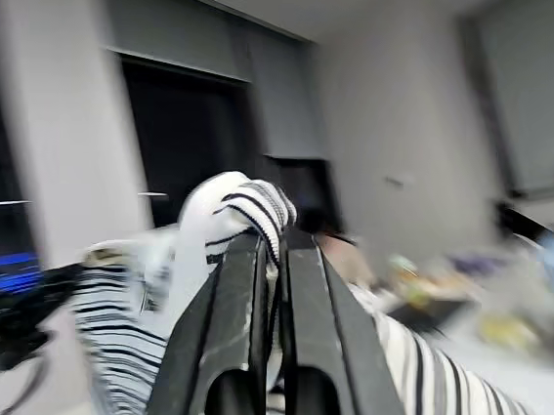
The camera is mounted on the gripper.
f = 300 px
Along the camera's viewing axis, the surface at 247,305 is 6.4 centimeters out.
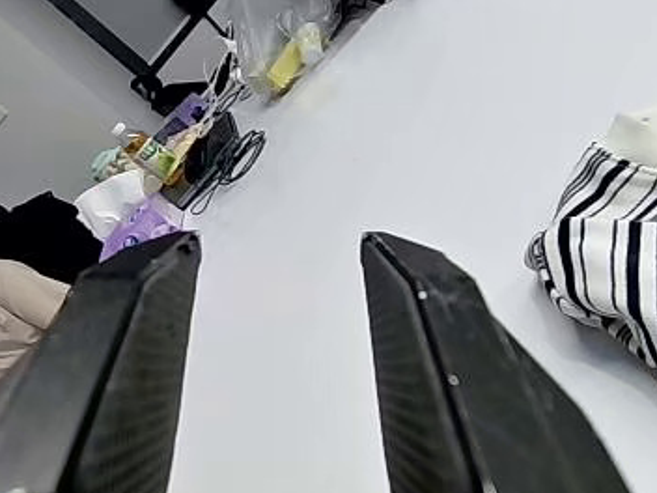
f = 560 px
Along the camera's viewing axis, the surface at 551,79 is 34.1 centimeters out.
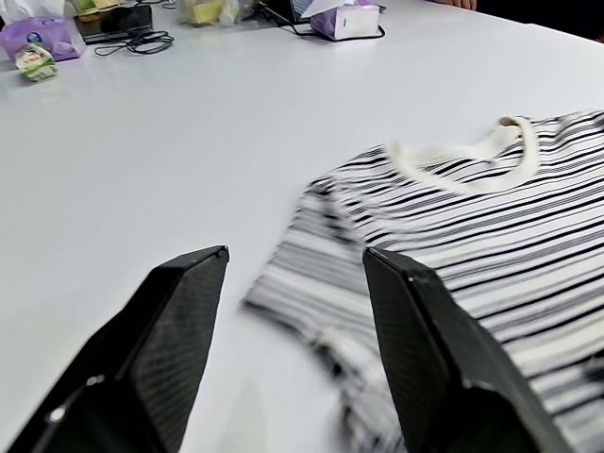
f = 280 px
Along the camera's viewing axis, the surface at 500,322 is 16.9 centimeters out.
